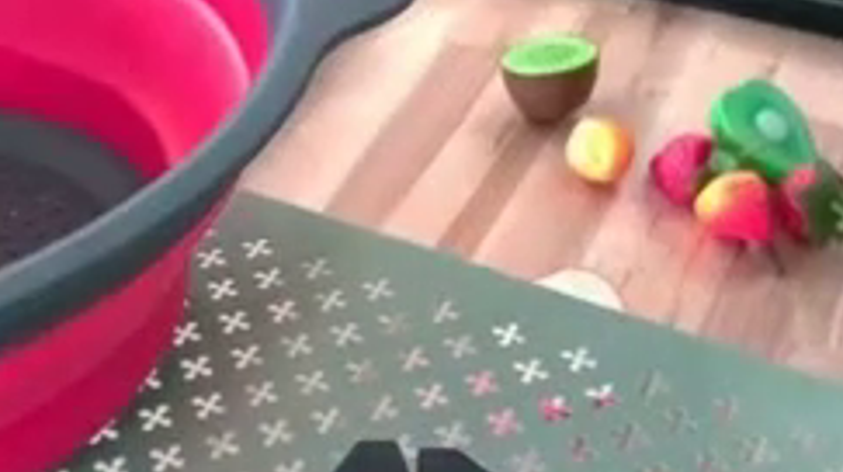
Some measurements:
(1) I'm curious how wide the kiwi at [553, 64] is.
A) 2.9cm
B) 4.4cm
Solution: B) 4.4cm
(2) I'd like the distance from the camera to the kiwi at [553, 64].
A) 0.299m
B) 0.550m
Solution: B) 0.550m
